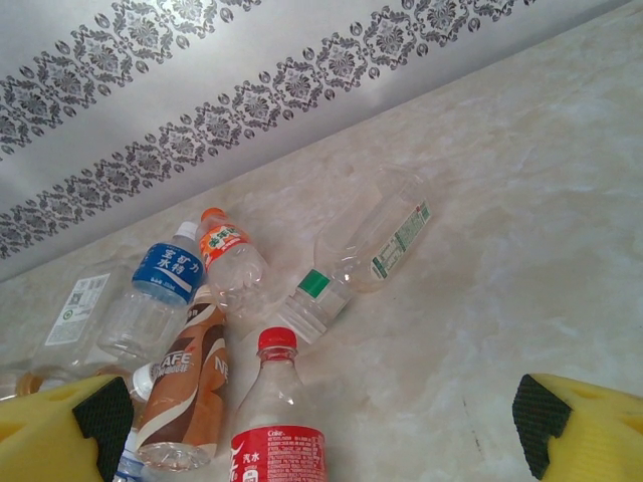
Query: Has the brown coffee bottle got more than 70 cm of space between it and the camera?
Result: No.
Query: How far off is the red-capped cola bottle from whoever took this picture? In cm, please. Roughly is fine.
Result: 24
